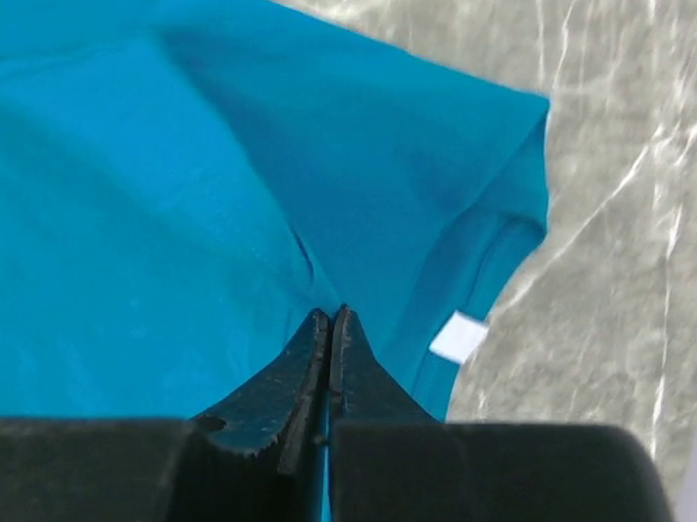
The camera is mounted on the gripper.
Input: Find the difference in distance from the camera, point <678, 198> versus point <23, 129>. Use cm. Answer in JSON.
Output: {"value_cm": 9.2}
Input: How far does the camera sit from point <137, 133> in cm? Answer in JSON.
Output: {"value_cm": 24.7}
Input: If you measured from the camera, would point <475, 340> or point <305, 6> be closer? Answer in JSON.
Output: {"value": "point <305, 6>"}
